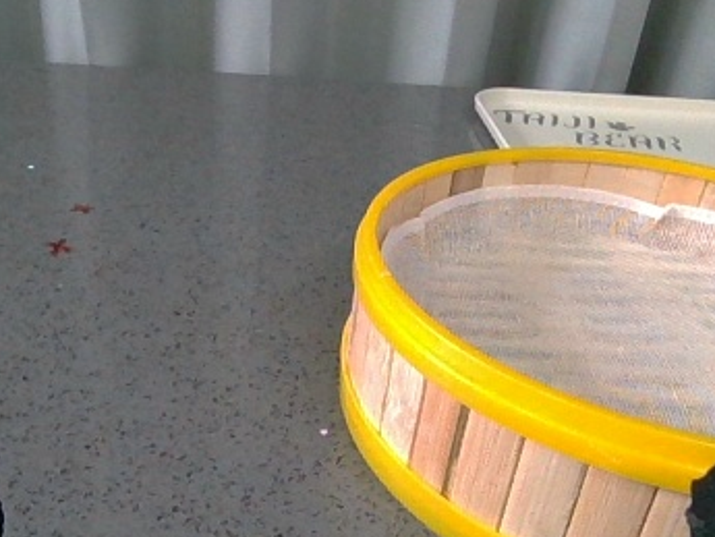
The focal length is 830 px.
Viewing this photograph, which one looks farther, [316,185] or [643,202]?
[316,185]

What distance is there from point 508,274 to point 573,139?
0.319 metres

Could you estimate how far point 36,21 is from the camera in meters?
0.698

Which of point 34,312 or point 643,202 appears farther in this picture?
point 643,202

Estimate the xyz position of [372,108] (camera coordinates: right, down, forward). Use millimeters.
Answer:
(10, -126, 674)

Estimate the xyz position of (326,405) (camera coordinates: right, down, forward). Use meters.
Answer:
(-0.012, 0.053, 0.319)

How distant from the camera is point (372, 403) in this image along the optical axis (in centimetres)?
28.2

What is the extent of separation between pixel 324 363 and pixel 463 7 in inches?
17.76

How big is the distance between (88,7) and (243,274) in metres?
0.396

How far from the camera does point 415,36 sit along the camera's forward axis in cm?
72.4

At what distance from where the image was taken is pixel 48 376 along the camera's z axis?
0.315m

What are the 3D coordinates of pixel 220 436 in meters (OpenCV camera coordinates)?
(-0.050, 0.061, 0.295)

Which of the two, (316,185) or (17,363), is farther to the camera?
(316,185)

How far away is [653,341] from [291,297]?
15.7cm

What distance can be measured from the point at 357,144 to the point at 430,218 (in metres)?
0.236

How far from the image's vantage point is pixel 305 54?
2.407ft

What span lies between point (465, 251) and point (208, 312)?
11.7 centimetres

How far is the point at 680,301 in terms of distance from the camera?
0.362 m

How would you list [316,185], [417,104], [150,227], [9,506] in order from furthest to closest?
[417,104]
[316,185]
[150,227]
[9,506]

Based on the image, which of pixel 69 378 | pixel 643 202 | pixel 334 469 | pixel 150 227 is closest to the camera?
pixel 334 469

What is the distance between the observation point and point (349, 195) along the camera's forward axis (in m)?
0.504

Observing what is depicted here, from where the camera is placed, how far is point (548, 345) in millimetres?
321

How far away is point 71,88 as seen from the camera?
657 mm
